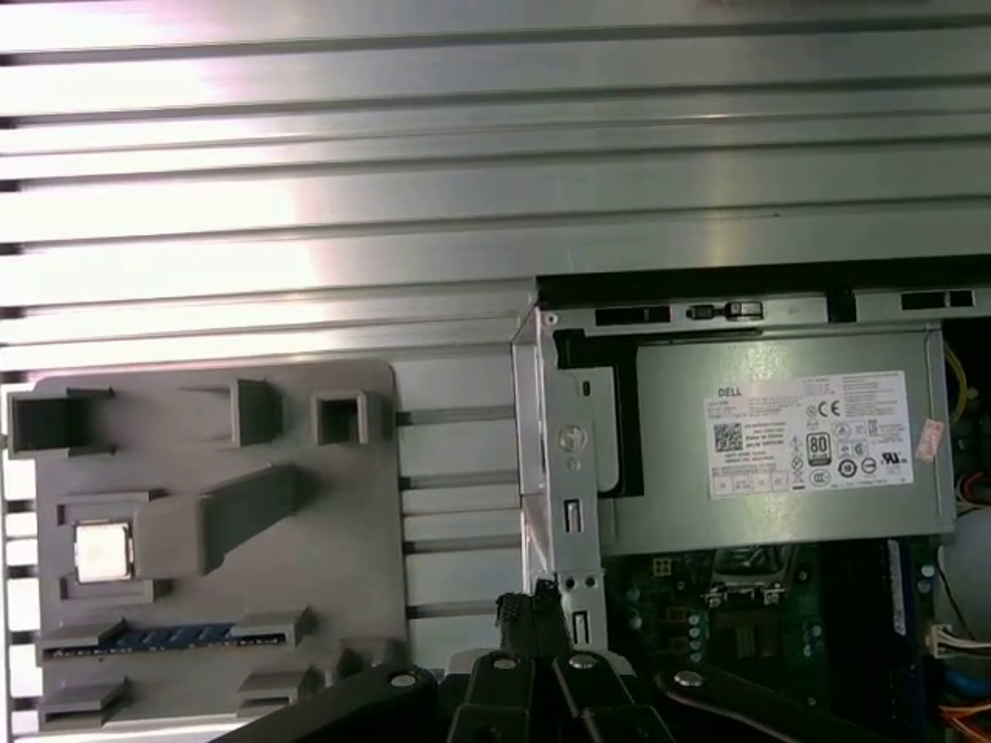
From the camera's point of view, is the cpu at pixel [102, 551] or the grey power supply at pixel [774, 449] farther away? cpu
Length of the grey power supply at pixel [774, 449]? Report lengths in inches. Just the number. 4.5
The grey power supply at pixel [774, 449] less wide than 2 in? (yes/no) No.
